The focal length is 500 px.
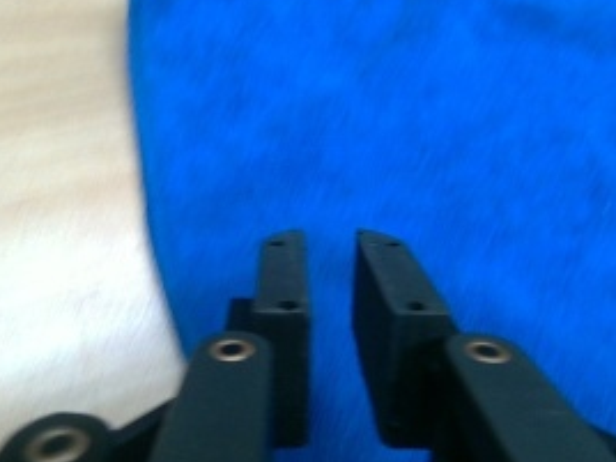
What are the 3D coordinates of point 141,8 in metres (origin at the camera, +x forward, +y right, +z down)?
(0.194, -0.065, -0.087)

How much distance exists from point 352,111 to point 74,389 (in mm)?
130

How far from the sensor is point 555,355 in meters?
0.147

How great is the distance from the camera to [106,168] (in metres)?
0.160

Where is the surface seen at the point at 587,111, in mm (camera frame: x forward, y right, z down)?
(208, 112, -48)

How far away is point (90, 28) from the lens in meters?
0.192

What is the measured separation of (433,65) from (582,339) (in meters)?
0.118

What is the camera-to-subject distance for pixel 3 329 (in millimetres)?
128

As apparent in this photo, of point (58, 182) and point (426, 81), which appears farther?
point (426, 81)

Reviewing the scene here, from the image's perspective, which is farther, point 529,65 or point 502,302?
point 529,65

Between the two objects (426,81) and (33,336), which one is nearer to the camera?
(33,336)

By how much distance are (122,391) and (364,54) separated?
15.4cm

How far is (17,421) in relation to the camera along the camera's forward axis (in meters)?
0.118

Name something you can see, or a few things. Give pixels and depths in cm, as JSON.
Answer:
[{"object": "blue fabric", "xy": [483, 116], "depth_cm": 19.6}]

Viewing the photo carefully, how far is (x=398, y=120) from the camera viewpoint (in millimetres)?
188

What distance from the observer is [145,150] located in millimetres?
163

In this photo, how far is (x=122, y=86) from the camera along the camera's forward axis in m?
0.180

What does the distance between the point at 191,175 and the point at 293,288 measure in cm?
8.9
